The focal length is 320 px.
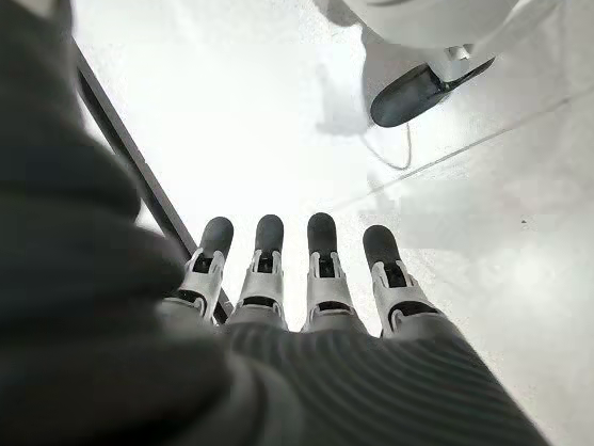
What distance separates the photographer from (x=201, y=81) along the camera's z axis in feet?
1.30

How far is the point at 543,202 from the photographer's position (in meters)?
0.42

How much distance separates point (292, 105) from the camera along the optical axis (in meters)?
0.40

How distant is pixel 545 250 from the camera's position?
43.3 centimetres
